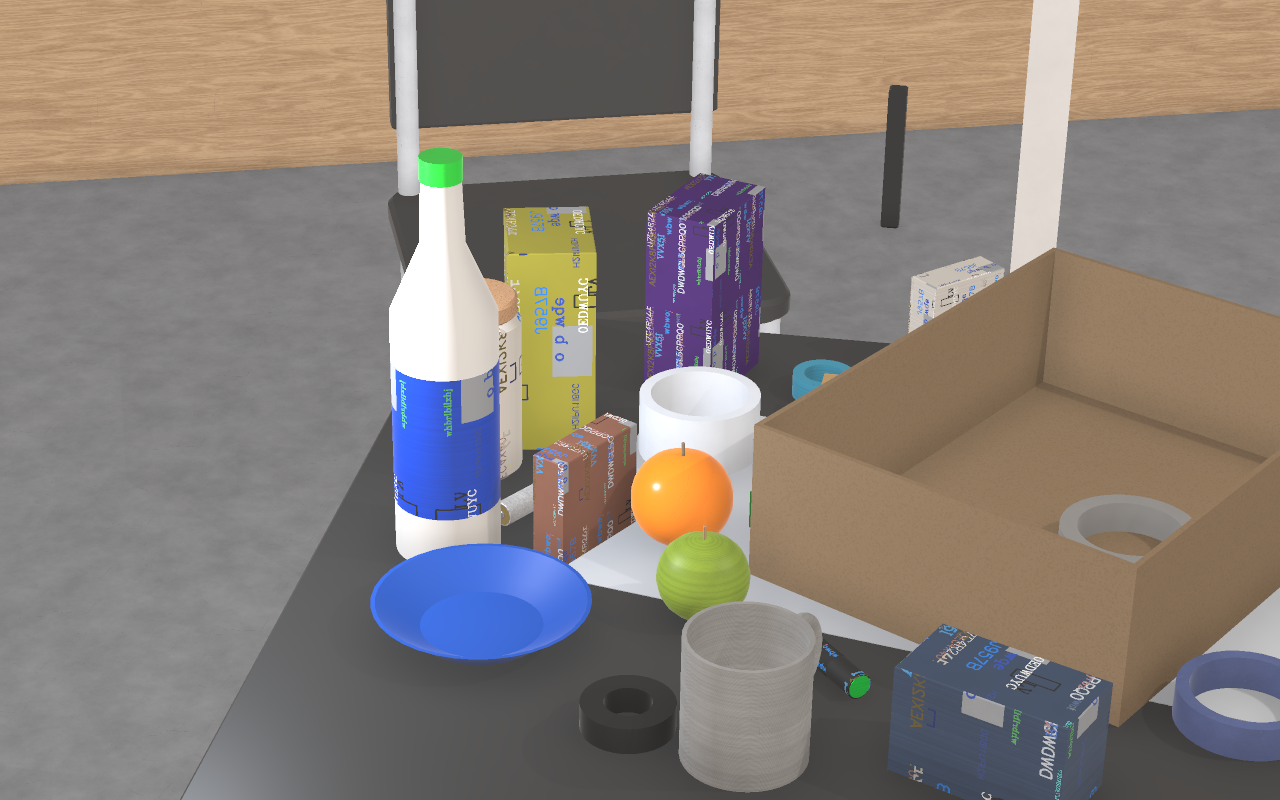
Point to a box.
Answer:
(996,721)

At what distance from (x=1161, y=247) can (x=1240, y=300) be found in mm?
225

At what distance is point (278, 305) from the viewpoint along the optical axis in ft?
13.52

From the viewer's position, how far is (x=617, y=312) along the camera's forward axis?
3040 mm

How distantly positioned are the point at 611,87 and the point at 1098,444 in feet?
4.65

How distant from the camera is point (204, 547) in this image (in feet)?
11.32

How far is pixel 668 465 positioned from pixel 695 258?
23.6 centimetres

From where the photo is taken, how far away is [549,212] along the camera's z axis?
202.7 cm

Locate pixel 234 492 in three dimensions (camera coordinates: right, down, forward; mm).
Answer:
(-554, 126, 3584)

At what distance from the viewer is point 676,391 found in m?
2.05

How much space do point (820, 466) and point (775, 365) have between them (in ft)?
1.27

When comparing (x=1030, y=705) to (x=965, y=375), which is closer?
(x=1030, y=705)

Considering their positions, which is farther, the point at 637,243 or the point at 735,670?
the point at 637,243

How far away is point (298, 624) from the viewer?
180.3 centimetres

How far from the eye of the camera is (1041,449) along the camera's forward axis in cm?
203.9

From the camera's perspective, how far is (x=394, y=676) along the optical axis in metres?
1.75

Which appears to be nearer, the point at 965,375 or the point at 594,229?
the point at 965,375

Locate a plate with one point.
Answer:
(481,602)

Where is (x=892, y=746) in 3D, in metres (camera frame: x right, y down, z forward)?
(0.159, 0.218, 1.649)
